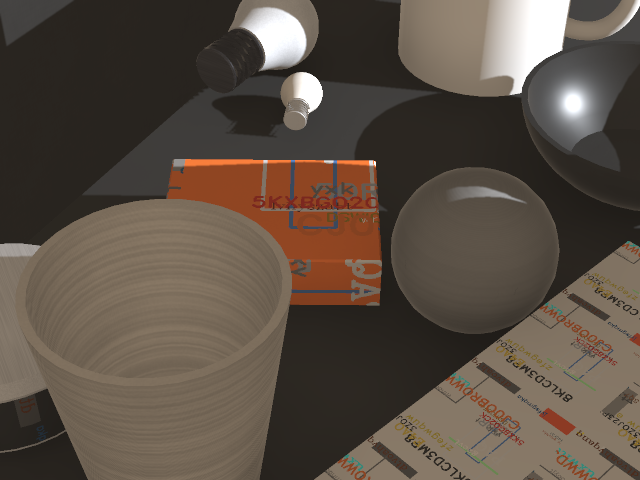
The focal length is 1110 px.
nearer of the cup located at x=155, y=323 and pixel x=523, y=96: the cup located at x=155, y=323
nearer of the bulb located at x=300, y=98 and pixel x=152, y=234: pixel x=152, y=234
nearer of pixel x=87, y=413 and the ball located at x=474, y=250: pixel x=87, y=413
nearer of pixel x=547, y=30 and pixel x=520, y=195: pixel x=520, y=195
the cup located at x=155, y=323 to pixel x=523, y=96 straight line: 222 mm
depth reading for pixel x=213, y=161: 503 mm
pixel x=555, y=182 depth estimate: 536 mm
